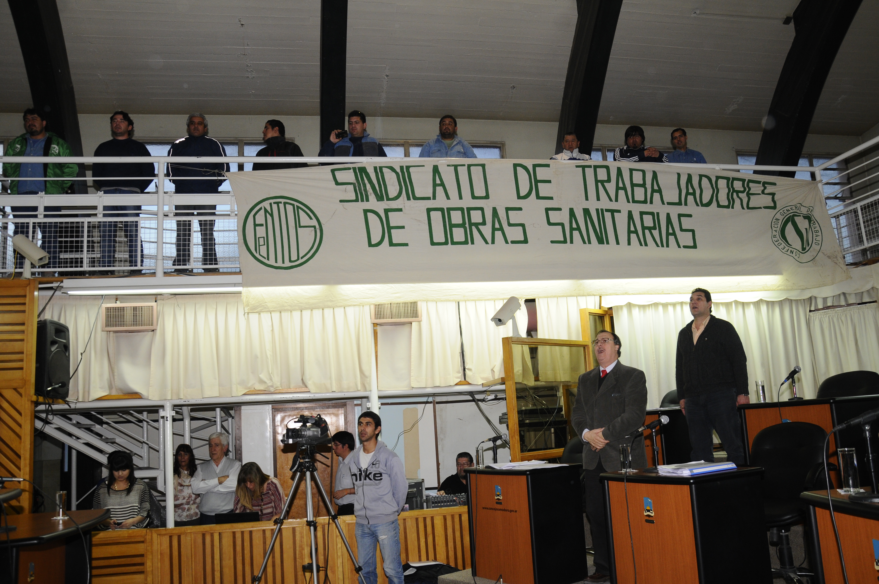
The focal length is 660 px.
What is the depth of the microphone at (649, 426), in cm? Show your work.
Edge pixels: (632, 432), (668, 417)
True size across the line of sight ≈ 20.8 cm
Size in the image = sqrt((668 - 632)^2 + (432 - 417)^2) = 39 px
Depth = focal length * true size / size in the image = 660 * 20.8 / 39 = 352.0 cm
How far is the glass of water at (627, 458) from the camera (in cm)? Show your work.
Edge pixels: (624, 444), (627, 472)
True size across the line of sight ≈ 15.8 cm
Size in the image = sqrt((627 - 624)^2 + (472 - 444)^2) = 28 px
Depth = focal length * true size / size in the image = 660 * 15.8 / 28 = 372.4 cm
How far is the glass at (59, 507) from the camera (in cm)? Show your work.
Edge pixels: (63, 490), (60, 519)
True size across the line of sight ≈ 17.0 cm
Size in the image = sqrt((63 - 60)^2 + (519 - 490)^2) = 29 px
Depth = focal length * true size / size in the image = 660 * 17.0 / 29 = 386.9 cm
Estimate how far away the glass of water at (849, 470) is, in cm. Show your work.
Edge pixels: (846, 447), (852, 493)
True size across the line of sight ≈ 16.8 cm
Size in the image = sqrt((852 - 846)^2 + (493 - 447)^2) = 46 px
Depth = focal length * true size / size in the image = 660 * 16.8 / 46 = 241.0 cm
